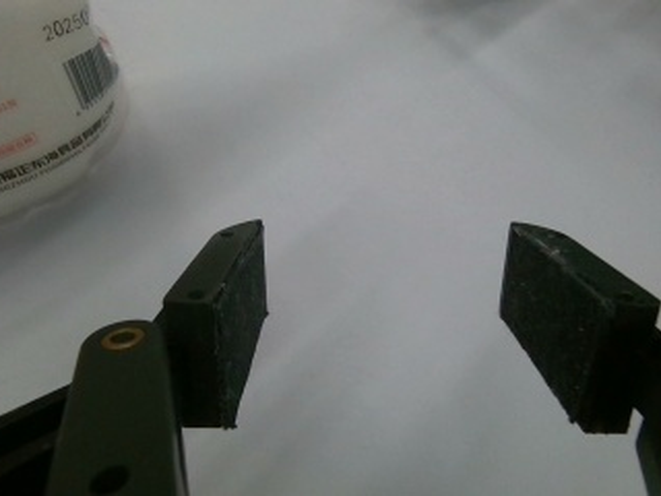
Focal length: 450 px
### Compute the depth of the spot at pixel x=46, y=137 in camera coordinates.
About 150 mm from the camera.

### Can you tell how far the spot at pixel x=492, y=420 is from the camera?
About 166 mm.

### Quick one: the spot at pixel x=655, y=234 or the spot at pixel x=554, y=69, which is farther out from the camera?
Farther: the spot at pixel x=554, y=69

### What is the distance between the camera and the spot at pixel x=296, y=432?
153 mm from the camera.

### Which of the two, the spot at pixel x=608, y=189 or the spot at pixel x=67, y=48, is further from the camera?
My answer is the spot at pixel x=608, y=189.

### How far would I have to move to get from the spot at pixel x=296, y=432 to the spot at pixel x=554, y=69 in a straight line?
Looks like 250 mm.

